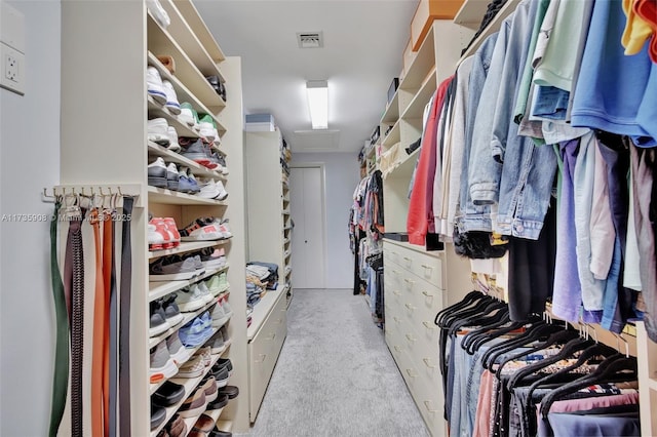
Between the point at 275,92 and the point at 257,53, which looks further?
the point at 275,92

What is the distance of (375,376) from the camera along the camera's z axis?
2.24 m

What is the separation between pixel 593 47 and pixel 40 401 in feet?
4.99

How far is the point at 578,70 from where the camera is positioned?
1.65 feet

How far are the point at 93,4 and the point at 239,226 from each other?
1.06 metres

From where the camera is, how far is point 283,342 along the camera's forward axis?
2.87 m

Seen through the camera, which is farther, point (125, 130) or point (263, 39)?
point (263, 39)

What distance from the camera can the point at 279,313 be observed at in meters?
2.67

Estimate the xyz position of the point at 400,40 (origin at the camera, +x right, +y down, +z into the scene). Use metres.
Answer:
(0.52, -1.28, 2.19)

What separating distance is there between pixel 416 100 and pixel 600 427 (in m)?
1.69

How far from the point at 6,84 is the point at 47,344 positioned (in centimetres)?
72

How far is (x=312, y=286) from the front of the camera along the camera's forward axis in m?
5.23

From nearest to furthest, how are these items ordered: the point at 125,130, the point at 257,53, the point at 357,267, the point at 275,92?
the point at 125,130
the point at 257,53
the point at 275,92
the point at 357,267

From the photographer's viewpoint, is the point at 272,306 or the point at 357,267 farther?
the point at 357,267

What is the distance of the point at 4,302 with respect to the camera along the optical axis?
30.9 inches

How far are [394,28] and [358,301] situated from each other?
11.2 ft

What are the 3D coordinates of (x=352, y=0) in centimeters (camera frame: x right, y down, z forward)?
(14, -128, 178)

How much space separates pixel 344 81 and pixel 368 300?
2.83 m

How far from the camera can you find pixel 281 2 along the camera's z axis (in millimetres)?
1779

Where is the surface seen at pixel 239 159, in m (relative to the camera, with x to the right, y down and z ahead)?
(-0.50, -0.33, 1.72)

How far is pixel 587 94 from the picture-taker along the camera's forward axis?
1.56 ft

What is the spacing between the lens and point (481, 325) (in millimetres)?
1169

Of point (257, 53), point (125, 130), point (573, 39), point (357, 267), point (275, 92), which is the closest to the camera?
point (573, 39)
